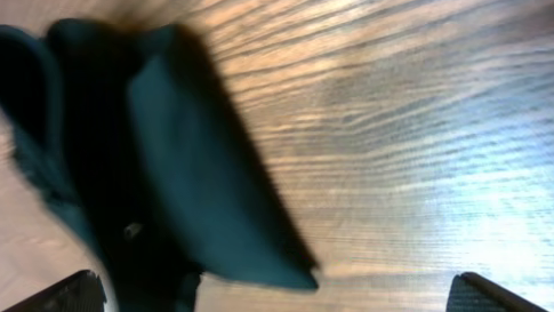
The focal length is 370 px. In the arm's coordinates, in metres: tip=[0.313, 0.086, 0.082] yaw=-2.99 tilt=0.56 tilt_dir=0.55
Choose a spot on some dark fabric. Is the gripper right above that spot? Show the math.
Dark fabric: pixel (137, 160)
Spot straight below the gripper: (384, 124)
Gap right in the picture ≈ -0.134 m
Gap up in the picture ≈ -0.052 m
Picture right, in the arm's axes = (cos(yaw), sin(yaw)) = (cos(-2.99), sin(-2.99)) = (-0.989, -0.151)
Picture up, in the arm's axes = (-sin(yaw), cos(yaw)) = (0.151, -0.989)
Move = gap right · picture right + gap up · picture up = -0.134 · (-0.989, -0.151) + (-0.052) · (0.151, -0.989) = (0.125, 0.072) m
Target = tip + move = (0.313, 0.086) + (0.125, 0.072) = (0.438, 0.158) m
Distance to move = √(0.125² + 0.072²) = 0.144 m
Lined up (within 0.02 m)? 0.144 ≥ 0.02, so no
